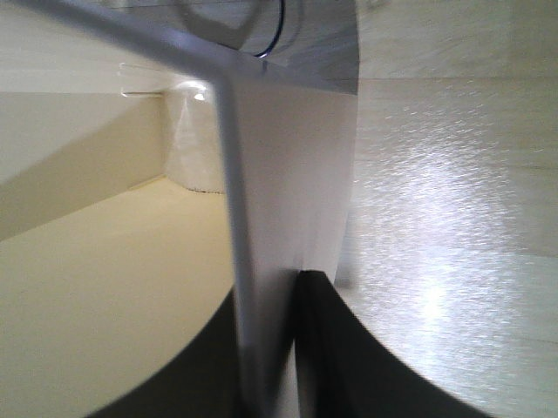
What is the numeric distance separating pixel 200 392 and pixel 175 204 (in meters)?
0.423

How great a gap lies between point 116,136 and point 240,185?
1.849 feet

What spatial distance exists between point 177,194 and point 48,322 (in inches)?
9.74

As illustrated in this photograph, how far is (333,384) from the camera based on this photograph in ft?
0.225

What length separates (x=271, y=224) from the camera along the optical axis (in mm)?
85

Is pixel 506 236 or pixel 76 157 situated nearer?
pixel 76 157

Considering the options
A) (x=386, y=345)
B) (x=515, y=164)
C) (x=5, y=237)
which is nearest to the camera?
(x=5, y=237)

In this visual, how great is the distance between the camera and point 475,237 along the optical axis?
0.609m

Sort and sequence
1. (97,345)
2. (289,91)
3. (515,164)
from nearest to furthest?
(289,91), (97,345), (515,164)

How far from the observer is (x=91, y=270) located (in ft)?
1.120

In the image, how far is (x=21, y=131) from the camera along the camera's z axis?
1.263 ft

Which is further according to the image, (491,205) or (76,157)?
(491,205)

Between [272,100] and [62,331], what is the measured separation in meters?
0.244

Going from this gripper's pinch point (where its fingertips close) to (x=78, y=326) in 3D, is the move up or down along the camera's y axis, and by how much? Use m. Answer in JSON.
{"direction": "down", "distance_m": 0.051}

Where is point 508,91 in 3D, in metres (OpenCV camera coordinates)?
(0.302, -0.134, 0.574)

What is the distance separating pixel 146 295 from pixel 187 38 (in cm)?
25.9

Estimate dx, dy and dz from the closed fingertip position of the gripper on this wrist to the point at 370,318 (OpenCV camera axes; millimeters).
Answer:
(187, 226, 764)

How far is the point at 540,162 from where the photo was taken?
0.594 metres

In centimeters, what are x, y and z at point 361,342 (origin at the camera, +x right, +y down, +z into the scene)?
(1.5, 2.8, 8.0)

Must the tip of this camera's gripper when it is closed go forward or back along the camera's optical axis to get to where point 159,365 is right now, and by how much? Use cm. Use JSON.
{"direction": "forward", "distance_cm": 17.1}

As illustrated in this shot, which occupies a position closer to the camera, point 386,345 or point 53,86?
point 53,86

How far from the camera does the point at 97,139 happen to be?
0.529 metres

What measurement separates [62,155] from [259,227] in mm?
435

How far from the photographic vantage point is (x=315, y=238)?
0.500ft

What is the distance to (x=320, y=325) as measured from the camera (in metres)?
0.087

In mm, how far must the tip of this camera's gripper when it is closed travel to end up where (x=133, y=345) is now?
179

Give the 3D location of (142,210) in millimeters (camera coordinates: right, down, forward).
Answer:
(-158, 20, 498)
